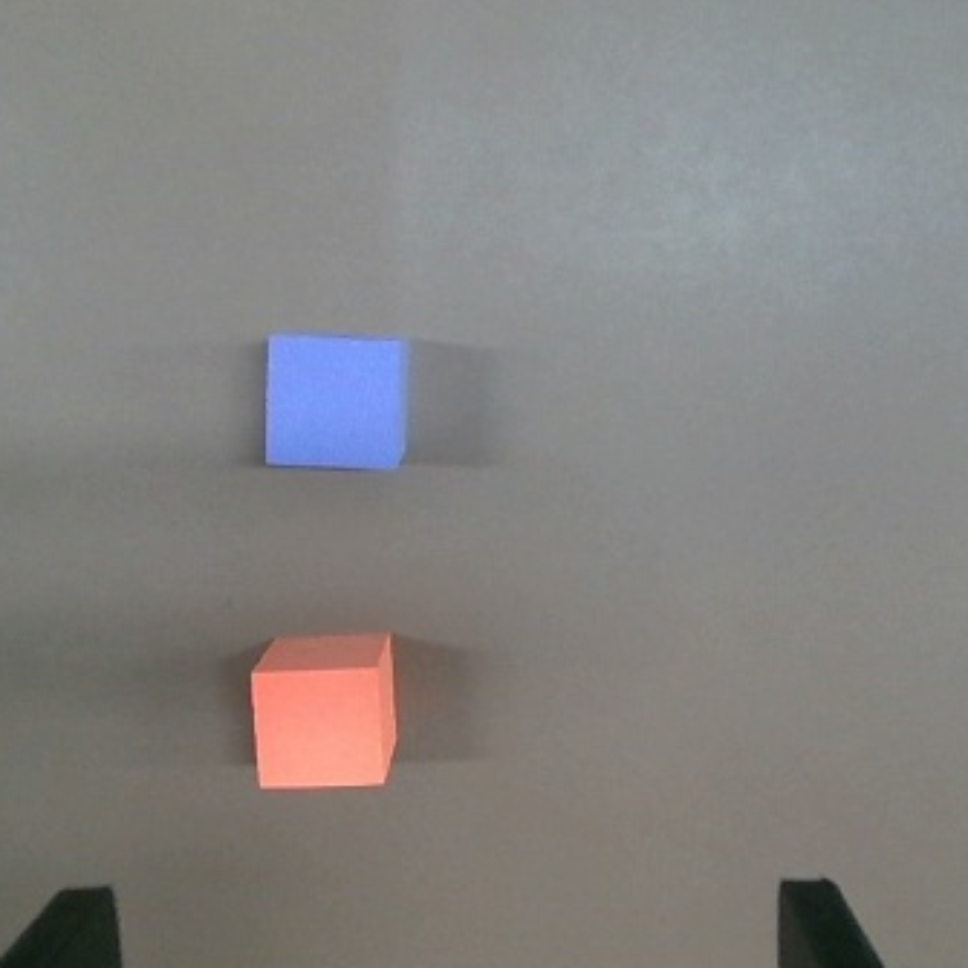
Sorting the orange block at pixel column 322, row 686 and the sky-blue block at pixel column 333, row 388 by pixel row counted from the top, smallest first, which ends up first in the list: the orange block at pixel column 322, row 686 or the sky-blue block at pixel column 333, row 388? the sky-blue block
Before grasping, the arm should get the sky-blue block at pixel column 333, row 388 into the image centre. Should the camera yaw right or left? left
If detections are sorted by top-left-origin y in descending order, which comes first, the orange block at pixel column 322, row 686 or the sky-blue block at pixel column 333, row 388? the orange block
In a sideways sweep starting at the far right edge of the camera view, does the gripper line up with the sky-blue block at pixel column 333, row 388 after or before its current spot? after
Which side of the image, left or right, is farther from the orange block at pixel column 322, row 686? right
